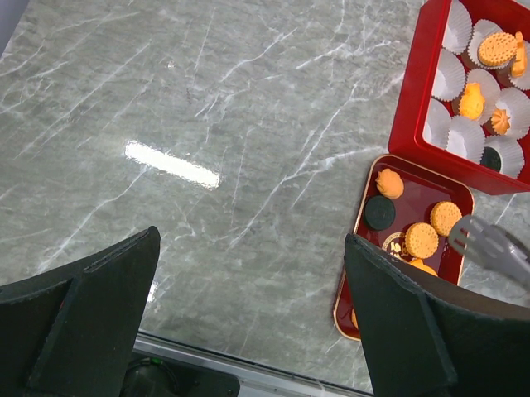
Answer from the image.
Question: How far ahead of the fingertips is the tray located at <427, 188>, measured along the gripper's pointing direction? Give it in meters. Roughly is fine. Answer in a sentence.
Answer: Along where the gripper points, the separation between its tips and the tray located at <427, 188> is 0.22 meters.

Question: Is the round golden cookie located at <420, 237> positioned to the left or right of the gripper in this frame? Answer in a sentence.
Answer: In the photo, the round golden cookie located at <420, 237> is found to the right of the gripper.

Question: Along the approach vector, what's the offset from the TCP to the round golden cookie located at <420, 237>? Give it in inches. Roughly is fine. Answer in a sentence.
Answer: Along the tool axis, the round golden cookie located at <420, 237> sits beyond the tool tip by 6 inches.

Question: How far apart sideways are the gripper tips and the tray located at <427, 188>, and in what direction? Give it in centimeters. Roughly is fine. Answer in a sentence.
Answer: The lateral shift required before the jaws line up with the tray located at <427, 188> is 23 centimeters right.

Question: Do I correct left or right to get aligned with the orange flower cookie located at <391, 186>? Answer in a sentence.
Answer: Horizontally, the orange flower cookie located at <391, 186> is offset from the gripper to the right.

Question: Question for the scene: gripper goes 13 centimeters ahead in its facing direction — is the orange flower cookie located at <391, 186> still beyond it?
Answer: yes

